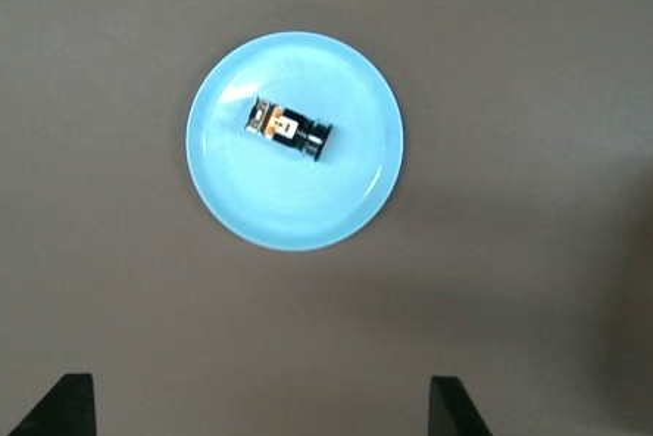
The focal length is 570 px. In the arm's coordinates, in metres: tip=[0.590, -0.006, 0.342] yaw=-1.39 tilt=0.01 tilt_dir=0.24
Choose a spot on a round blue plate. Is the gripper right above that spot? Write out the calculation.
Round blue plate: pixel (296, 204)
Going straight down, the gripper lands at: (286, 233)
Offset right in the picture ≈ 0.009 m
Offset up in the picture ≈ 0.026 m
Picture right, in the arm's axes = (cos(yaw), sin(yaw)) = (cos(-1.39), sin(-1.39)) = (0.180, -0.984)
Picture up, in the arm's axes = (-sin(yaw), cos(yaw)) = (0.984, 0.180)
Move = offset right · picture right + offset up · picture up = 0.009 · (0.180, -0.984) + 0.026 · (0.984, 0.180) = (0.027, -0.004) m
New position = tip + move = (0.590, -0.006) + (0.027, -0.004) = (0.617, -0.010) m
Distance to move = √(0.027² + (-0.004)²) = 0.027 m
Lined up (within 0.02 m)? 0.027 ≥ 0.02, so no
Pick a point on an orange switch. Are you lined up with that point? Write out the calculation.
Orange switch: pixel (290, 128)
Going straight down, the gripper lands at: (286, 233)
Offset right in the picture ≈ 0.005 m
Offset up in the picture ≈ 0.091 m
Picture right, in the arm's axes = (cos(yaw), sin(yaw)) = (cos(-1.39), sin(-1.39)) = (0.180, -0.984)
Picture up, in the arm's axes = (-sin(yaw), cos(yaw)) = (0.984, 0.180)
Move = offset right · picture right + offset up · picture up = 0.005 · (0.180, -0.984) + 0.091 · (0.984, 0.180) = (0.090, 0.011) m
New position = tip + move = (0.590, -0.006) + (0.090, 0.011) = (0.680, 0.005) m
Distance to move = √(0.090² + 0.011²) = 0.091 m
Lined up (within 0.02 m)? 0.091 ≥ 0.02, so no
